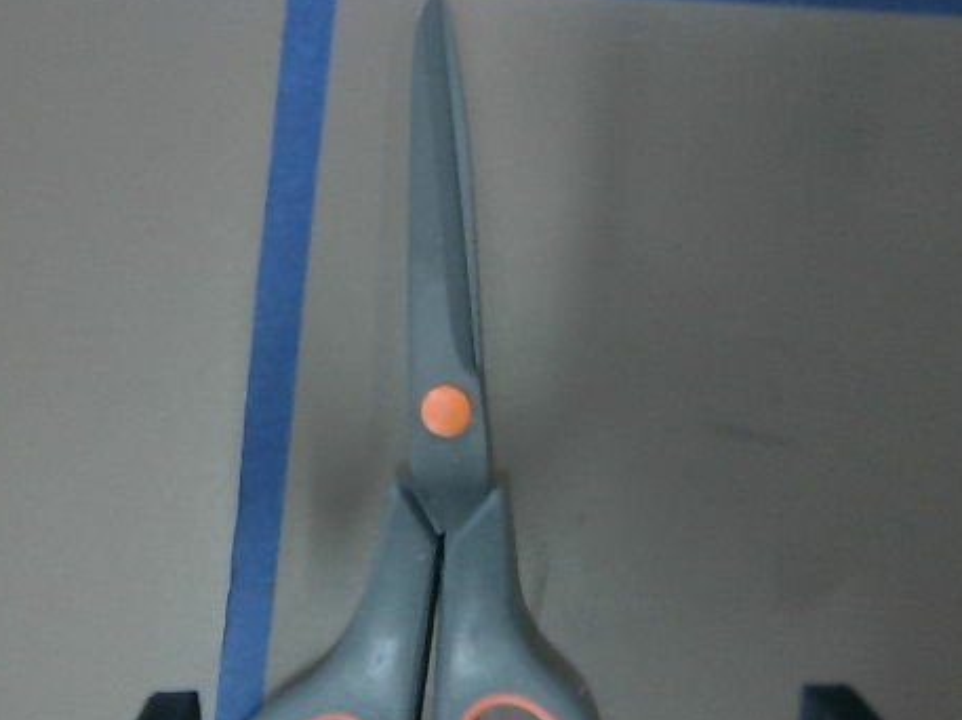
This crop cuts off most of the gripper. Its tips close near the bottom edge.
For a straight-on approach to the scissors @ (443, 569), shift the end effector 0.007 metres to the left and 0.012 metres up.
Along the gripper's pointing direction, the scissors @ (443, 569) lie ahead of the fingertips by 0.037 metres.
